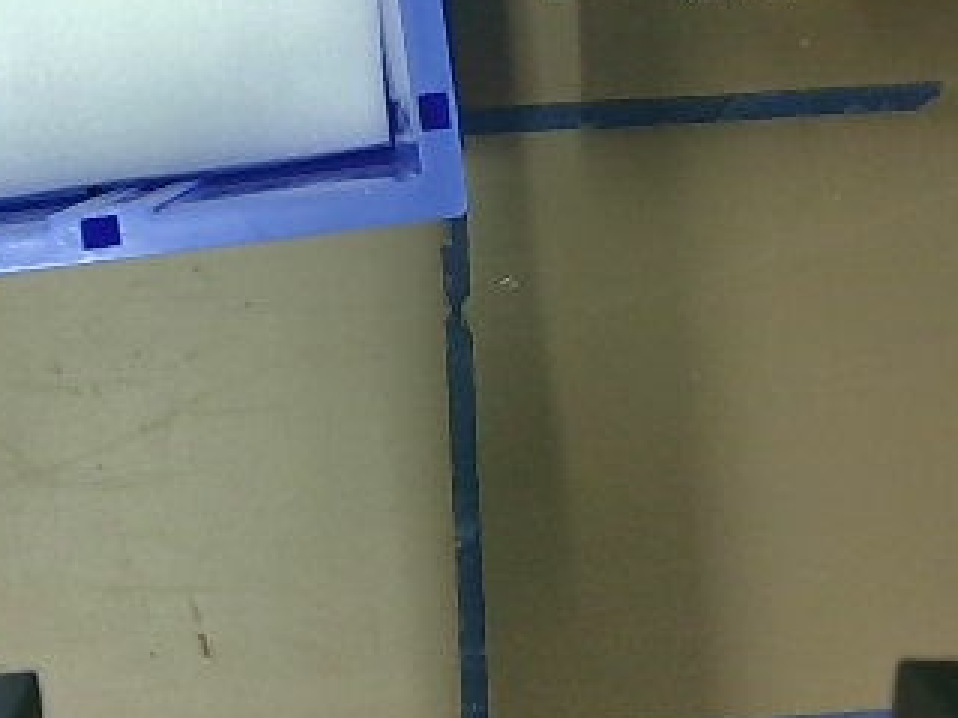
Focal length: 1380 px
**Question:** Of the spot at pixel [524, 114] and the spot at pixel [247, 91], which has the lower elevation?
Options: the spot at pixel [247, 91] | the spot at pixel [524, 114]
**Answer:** the spot at pixel [524, 114]

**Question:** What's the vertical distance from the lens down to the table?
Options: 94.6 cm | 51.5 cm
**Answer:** 51.5 cm

